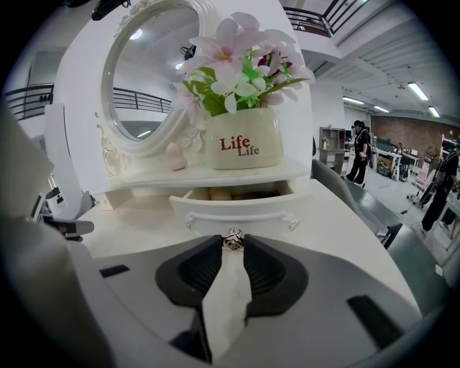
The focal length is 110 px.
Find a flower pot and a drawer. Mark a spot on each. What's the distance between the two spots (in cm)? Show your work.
Flower pot: pixel (243, 139), depth ~ 12.9 cm
Drawer: pixel (275, 218), depth ~ 11.0 cm
Gap across the image ~ 9.7 cm
Depth gap = 12.9 - 11.0 = 1.9 cm
Distance = sqrt(gap across the image**2 + depth gap**2) = sqrt(9.7**2 + 1.9**2) = 9.9 cm
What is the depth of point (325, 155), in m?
2.628
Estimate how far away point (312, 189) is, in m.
0.234
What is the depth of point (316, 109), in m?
2.186
